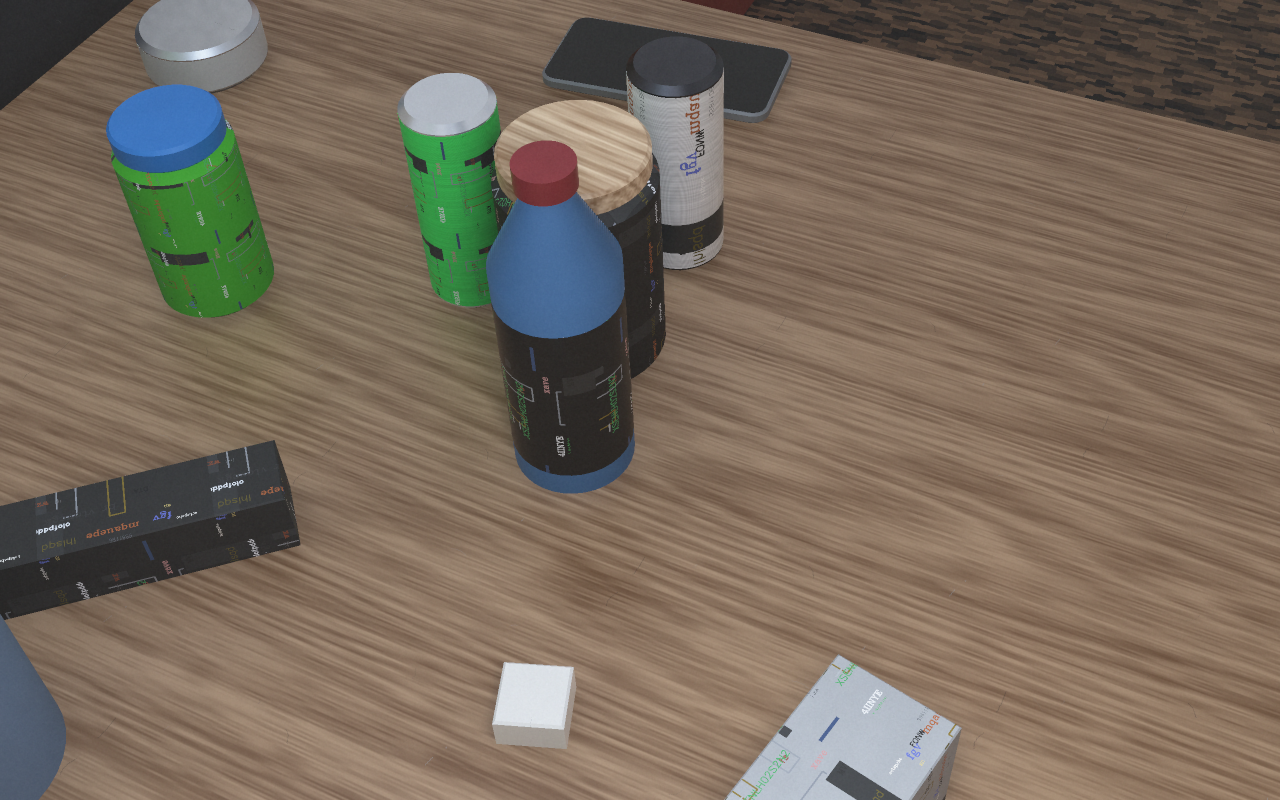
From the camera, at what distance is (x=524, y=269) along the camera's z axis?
27.04 inches

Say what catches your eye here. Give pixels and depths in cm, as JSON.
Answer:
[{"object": "can", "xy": [453, 179], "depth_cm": 81.1}]

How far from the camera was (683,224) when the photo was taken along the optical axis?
0.870m

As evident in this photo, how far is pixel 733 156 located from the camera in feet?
3.187

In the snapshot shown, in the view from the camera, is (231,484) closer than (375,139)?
Yes

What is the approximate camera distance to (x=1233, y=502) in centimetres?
77.1

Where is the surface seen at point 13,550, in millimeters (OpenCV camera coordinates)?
(-303, 73, 732)

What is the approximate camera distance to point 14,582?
73.4cm

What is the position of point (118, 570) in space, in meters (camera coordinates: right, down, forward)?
(-0.259, 0.085, 0.750)

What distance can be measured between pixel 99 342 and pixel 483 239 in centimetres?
23.7

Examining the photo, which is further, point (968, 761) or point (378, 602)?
point (378, 602)

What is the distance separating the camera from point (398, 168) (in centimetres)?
97.7

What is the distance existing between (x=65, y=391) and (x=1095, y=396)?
57.4cm

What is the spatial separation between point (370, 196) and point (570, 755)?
16.54 inches

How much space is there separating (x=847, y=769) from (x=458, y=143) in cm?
38.7

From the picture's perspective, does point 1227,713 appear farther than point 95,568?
No

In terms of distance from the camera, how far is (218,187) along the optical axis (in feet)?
2.709

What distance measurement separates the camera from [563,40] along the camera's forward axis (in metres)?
1.050
